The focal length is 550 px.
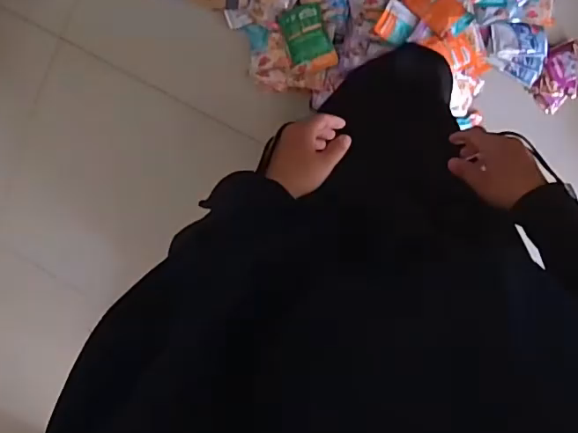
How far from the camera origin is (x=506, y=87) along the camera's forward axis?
1.108m

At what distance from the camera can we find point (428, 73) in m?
0.997

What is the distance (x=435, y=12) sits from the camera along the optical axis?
3.346 feet

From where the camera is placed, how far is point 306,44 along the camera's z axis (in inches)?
41.29

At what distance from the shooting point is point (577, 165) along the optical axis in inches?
45.93

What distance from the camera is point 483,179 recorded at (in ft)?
1.640

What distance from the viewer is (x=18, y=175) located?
1191 mm

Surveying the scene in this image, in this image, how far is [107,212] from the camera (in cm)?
121.5

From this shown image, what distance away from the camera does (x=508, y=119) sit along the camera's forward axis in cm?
113.4

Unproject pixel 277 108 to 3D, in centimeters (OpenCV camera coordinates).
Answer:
(-2.6, -22.6, 112.8)
